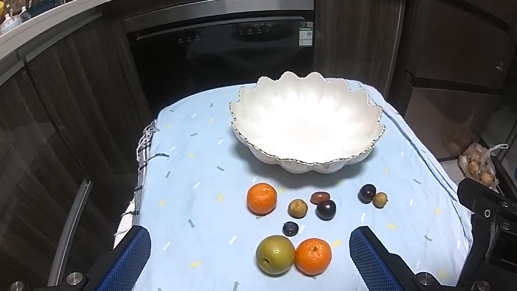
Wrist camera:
width (the green fruit located at (x=275, y=254)):
5 cm
far object the empty scalloped white bowl located at (x=308, y=123) vs the round tangerine located at (x=313, y=256):
The empty scalloped white bowl
